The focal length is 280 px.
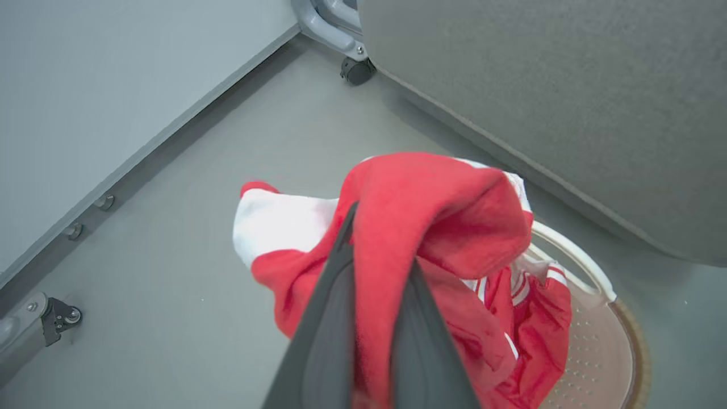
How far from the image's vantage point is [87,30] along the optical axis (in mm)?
384

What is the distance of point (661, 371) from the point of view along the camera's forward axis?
1.014 feet

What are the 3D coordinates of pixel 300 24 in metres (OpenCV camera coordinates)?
(-0.138, -0.379, 0.610)

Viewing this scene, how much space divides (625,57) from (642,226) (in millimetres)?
182

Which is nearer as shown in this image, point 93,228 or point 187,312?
point 187,312

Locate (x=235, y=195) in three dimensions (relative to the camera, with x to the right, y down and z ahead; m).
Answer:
(-0.251, 0.001, 0.542)

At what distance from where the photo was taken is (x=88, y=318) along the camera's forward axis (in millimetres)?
485

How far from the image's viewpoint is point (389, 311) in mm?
67

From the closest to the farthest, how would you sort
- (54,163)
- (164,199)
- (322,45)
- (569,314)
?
(569,314) → (54,163) → (164,199) → (322,45)

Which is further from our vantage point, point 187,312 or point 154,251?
point 154,251

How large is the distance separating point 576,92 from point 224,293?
1.776ft

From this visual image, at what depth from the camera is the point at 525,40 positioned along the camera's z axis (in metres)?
0.241

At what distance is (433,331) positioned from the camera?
0.202 ft

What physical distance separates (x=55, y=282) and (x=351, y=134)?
26.96 inches

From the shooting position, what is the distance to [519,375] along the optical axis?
281mm

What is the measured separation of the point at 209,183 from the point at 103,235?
25.6cm

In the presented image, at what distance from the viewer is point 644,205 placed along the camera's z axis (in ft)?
0.830

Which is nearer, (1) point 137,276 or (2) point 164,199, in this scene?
(1) point 137,276

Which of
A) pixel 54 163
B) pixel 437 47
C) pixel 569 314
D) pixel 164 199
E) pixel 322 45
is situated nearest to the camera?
pixel 569 314

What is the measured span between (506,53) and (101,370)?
75.1 cm

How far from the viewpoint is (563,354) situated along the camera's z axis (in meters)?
0.268

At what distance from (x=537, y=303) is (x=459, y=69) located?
270mm

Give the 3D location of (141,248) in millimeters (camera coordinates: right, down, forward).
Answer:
(-437, 106, 530)
